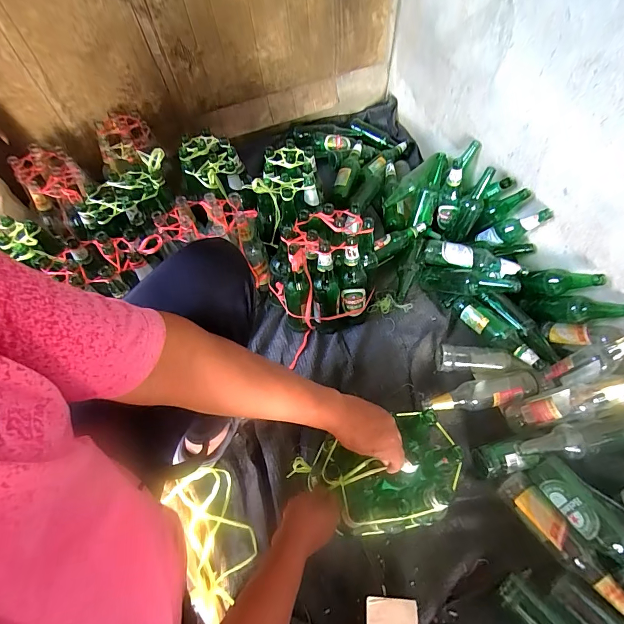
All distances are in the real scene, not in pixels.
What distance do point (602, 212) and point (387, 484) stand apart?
2.391ft

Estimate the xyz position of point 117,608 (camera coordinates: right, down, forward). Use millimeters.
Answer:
(-134, 204, 250)

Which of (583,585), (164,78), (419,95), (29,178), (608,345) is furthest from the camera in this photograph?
(419,95)

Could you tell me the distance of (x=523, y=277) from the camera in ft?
3.093

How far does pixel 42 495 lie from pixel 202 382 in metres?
0.176

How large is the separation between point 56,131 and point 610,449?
1.668 m

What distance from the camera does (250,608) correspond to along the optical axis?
14.69 inches

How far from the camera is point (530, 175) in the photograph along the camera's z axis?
0.932 meters

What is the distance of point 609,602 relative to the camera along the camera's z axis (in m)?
0.594

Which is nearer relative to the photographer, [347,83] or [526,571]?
[526,571]

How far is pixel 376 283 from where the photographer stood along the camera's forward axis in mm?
1067

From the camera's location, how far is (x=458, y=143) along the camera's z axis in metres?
1.128

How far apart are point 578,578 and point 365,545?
1.208 ft

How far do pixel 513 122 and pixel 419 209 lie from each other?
1.025 feet

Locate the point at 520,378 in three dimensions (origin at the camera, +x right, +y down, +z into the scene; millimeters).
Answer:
(489, 157, 854)

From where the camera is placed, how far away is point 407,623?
0.628 meters

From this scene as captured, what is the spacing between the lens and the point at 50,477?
236 millimetres

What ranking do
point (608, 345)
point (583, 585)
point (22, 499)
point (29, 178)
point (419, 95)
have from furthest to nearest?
point (419, 95) → point (29, 178) → point (608, 345) → point (583, 585) → point (22, 499)

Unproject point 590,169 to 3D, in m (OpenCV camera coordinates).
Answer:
(0.600, -0.306, 0.784)

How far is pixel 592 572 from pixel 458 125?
3.704 feet

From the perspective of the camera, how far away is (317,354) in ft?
2.998

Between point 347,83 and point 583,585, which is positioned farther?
point 347,83
